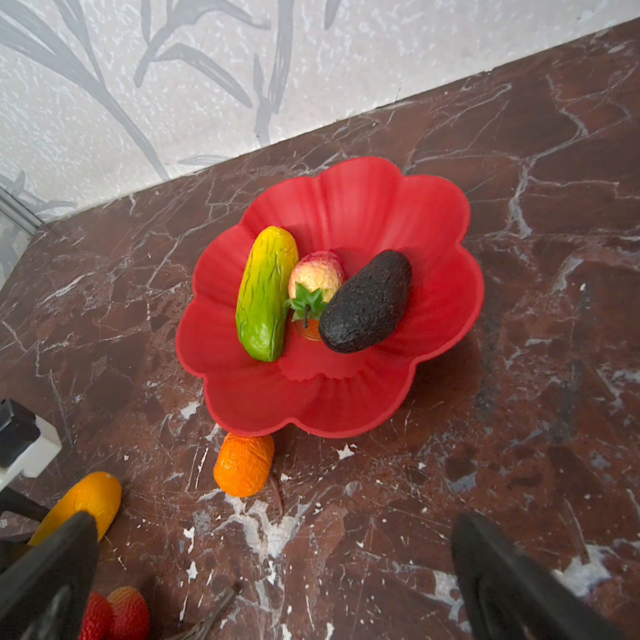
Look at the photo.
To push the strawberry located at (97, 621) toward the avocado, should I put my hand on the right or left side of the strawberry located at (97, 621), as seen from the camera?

left

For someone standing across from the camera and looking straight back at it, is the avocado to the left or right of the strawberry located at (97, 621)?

left

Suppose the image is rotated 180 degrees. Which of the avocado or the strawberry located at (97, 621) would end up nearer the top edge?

the strawberry

